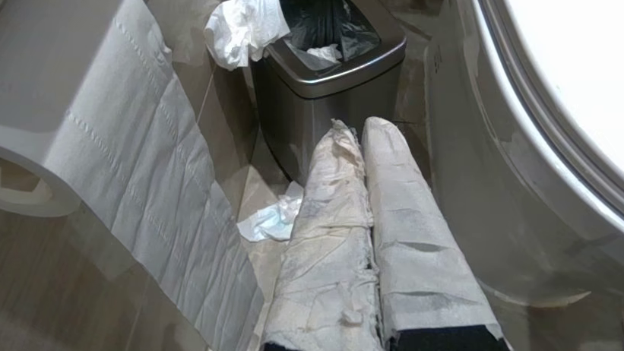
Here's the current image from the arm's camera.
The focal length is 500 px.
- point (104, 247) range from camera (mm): 412
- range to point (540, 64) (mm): 415
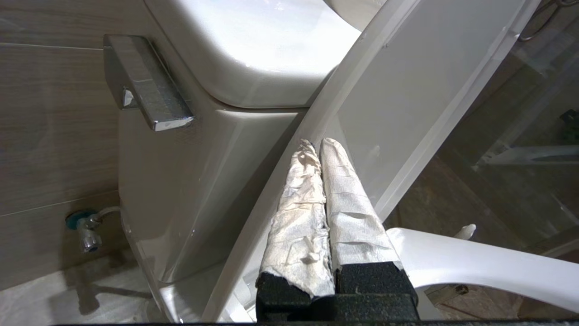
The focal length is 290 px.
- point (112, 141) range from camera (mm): 525
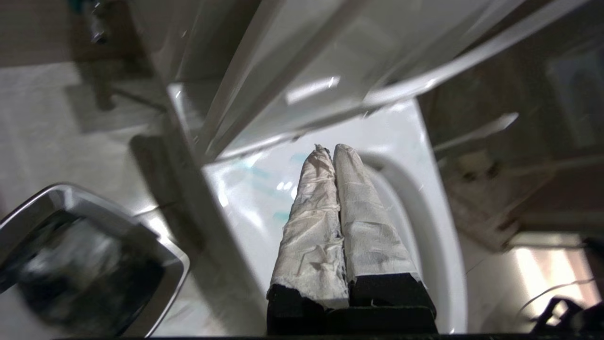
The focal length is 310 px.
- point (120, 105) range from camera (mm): 765
